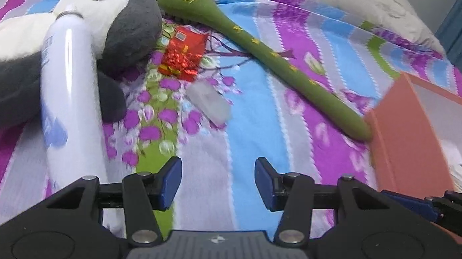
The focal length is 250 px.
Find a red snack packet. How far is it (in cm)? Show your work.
Location: (184, 52)
Endpoints: (166, 47), (201, 59)
Span in the image = sqrt((201 - 166)^2 + (59 - 47)^2) = 37 px
Real span: about 5.6 cm
Distance from the camera = focal length * real span / span in the image = 250 * 5.6 / 37 = 37.8 cm
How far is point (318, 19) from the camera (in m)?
0.485
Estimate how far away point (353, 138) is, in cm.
33.3
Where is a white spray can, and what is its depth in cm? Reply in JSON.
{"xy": [69, 102], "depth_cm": 18.8}
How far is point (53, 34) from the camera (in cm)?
19.6
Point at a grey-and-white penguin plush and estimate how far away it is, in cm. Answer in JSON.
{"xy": [20, 69], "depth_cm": 18.8}
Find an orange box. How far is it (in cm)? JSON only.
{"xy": [405, 136], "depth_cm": 25.6}
